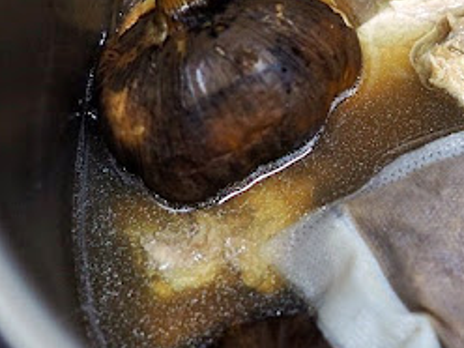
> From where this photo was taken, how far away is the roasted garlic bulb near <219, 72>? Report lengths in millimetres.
Depth: 316 mm.
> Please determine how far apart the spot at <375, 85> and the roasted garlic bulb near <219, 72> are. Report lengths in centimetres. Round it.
Estimated: 4 cm.
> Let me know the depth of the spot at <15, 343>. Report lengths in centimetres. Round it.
Estimated at 25 cm.
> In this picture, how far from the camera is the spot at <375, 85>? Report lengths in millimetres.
Around 346 mm.
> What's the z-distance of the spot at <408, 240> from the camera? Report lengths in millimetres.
The spot at <408, 240> sits about 308 mm away.
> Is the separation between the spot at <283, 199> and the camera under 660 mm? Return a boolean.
True
